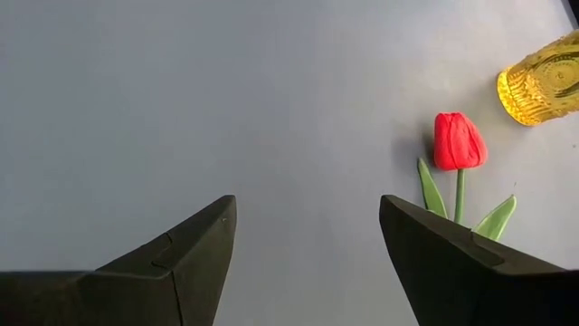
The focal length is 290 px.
How far from the camera would you say the yellow vase seen at [542, 86] is? Answer in centimetres. Answer in JSON. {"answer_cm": 25.1}
The point at [203, 199] is how far from the camera? Answer in centimetres. Answer in JSON. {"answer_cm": 16.7}
depth from camera for the point at [560, 191]
Answer in centimetres. Answer in JSON. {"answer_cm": 27.3}
Depth comparison between the point at [429, 217] and the point at [339, 53]: which is farther? Answer in JSON. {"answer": "point at [339, 53]"}
